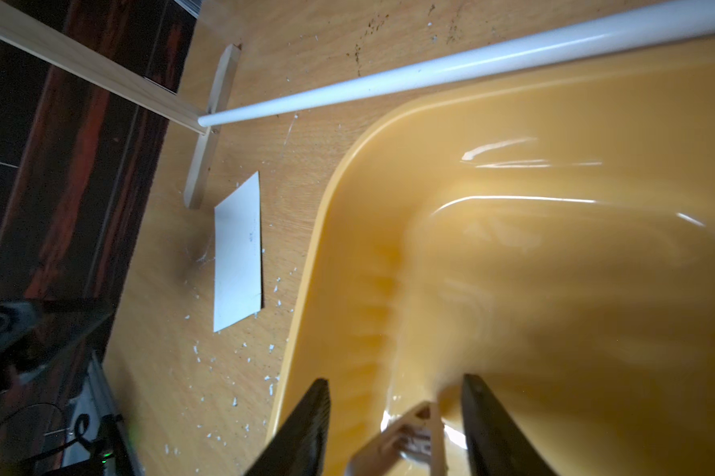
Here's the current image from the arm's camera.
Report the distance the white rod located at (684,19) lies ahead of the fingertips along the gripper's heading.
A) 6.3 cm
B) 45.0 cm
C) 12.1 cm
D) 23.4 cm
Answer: A) 6.3 cm
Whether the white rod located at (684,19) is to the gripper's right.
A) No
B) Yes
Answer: B) Yes
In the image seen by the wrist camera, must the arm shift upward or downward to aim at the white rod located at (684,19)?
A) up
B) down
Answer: A) up
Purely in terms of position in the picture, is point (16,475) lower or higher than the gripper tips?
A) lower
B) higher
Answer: A) lower
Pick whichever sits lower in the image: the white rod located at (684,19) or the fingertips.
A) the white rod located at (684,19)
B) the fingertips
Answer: B) the fingertips
